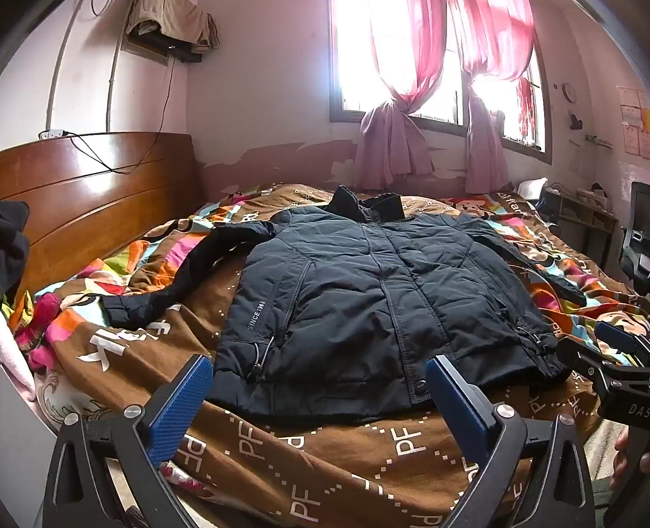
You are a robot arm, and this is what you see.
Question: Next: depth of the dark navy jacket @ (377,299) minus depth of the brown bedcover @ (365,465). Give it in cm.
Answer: about 15.6 cm

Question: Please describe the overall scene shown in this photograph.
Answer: The photograph shows a bedroom in which a dark jacket is spread out on a bed with a patterned brown cover. Daylight enters through a curtained window behind the bed, and black gripper arms with blue pads are visible in the foreground.

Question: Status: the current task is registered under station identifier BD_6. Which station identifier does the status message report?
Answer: The reported station identifier is BD_6.

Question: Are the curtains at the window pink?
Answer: Yes, they are pink.

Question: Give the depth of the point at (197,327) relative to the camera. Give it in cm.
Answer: about 35.4 cm

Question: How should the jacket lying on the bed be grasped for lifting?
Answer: It should be grasped gently by a secure fold of fabric, taking care not to snag the zips or the bedcover beneath.

